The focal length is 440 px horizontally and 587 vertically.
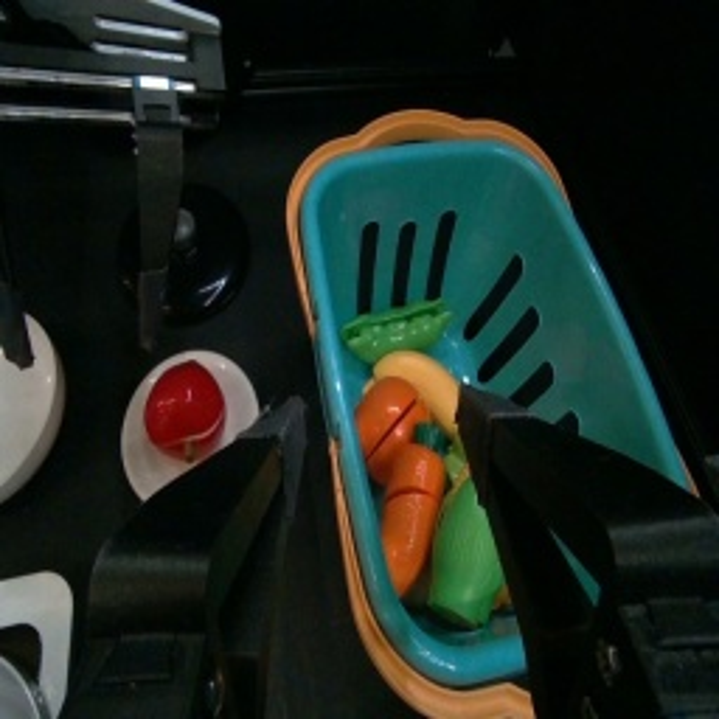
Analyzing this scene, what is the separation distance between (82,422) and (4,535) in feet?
0.229

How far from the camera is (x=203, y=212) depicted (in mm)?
406

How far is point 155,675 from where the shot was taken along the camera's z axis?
0.218 feet

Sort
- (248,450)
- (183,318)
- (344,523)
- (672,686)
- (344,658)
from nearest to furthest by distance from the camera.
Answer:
(672,686) → (248,450) → (344,523) → (344,658) → (183,318)

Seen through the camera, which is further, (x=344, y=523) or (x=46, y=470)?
(x=46, y=470)

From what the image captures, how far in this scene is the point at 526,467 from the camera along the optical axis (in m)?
0.100

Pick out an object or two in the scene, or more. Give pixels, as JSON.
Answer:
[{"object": "teal basket", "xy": [506, 338]}]

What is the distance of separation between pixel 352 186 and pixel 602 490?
0.807ft

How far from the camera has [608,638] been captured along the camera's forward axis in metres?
0.074

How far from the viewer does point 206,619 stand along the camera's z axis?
70 millimetres

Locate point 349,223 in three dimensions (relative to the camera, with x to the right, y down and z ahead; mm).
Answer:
(-9, -72, 315)

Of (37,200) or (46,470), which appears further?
(37,200)

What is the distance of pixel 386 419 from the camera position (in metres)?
0.314

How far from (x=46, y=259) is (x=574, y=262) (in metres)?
0.422

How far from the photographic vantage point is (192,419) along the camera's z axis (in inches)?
11.84

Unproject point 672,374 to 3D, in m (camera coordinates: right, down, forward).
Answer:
(0.294, 0.013, 0.413)

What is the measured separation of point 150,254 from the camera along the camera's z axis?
20.9 cm

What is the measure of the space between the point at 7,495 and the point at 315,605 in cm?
20.9
